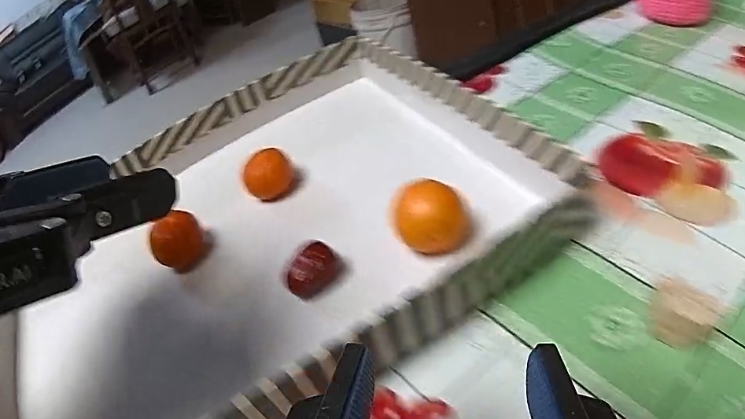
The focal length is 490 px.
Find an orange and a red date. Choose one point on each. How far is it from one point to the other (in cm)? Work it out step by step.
Orange: pixel (431, 218), depth ≈ 21.2 cm
Red date: pixel (318, 265), depth ≈ 21.6 cm
Offset in the image plane ≈ 5.6 cm
Depth offset = 21.6 − 21.2 = 0.4 cm
Total distance = √(offset in the image plane² + depth offset²) = √(5.6² + 0.4²) = 5.6 cm
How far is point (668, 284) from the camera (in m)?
0.19
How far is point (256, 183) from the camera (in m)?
0.26
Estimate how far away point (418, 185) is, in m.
0.22
